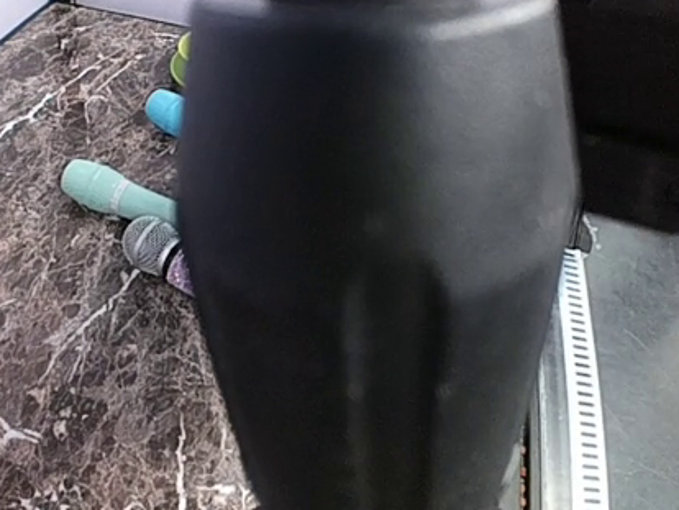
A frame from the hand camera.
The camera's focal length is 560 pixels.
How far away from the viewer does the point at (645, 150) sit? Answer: 105 millimeters
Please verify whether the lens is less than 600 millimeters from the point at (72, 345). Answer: yep
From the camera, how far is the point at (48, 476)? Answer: 363 millimeters
